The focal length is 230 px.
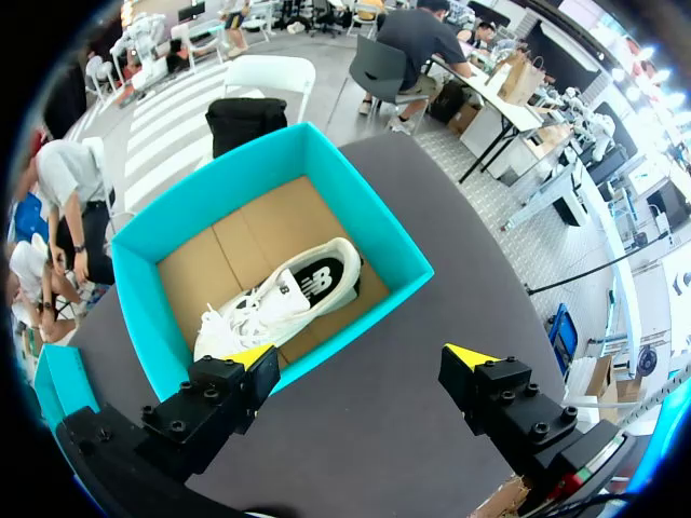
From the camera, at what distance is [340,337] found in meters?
0.251

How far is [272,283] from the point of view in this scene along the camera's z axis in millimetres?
254

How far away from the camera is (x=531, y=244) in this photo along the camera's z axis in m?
1.622

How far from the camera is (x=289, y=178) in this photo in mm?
401

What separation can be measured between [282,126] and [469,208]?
2.365 ft

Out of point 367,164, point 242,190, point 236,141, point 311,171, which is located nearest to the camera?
point 242,190

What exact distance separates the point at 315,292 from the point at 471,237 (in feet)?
1.208

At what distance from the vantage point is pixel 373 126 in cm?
161.1

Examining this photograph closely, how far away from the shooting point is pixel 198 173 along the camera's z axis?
240mm

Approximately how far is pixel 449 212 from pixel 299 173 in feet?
1.103

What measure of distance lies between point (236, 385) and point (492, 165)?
7.458ft

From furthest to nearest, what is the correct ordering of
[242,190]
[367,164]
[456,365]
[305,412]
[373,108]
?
[373,108] → [367,164] → [242,190] → [305,412] → [456,365]

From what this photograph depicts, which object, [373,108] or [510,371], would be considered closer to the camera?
[510,371]

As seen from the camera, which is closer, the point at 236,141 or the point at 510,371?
the point at 510,371

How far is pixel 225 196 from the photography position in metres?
0.320

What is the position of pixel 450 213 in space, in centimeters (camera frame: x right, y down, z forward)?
(20.7, -12.0, 48.3)

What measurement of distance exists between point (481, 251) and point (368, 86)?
123.7 cm

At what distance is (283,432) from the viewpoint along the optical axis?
0.285 meters

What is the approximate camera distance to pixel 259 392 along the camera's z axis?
0.082m

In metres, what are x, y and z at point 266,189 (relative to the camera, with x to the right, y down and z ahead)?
(-0.176, -0.142, 0.382)

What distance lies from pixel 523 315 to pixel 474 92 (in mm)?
2300

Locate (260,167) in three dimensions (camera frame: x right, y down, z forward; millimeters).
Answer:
(-164, -161, 325)

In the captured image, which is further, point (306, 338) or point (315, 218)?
point (315, 218)
